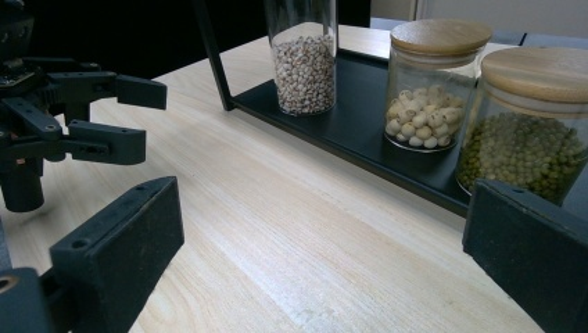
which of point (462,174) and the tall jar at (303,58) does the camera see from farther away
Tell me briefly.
That's the tall jar at (303,58).
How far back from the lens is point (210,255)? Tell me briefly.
8.6 in from the camera.
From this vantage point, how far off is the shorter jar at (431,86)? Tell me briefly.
The camera is 9.6 in from the shorter jar at (431,86).
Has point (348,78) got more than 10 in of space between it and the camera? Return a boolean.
True
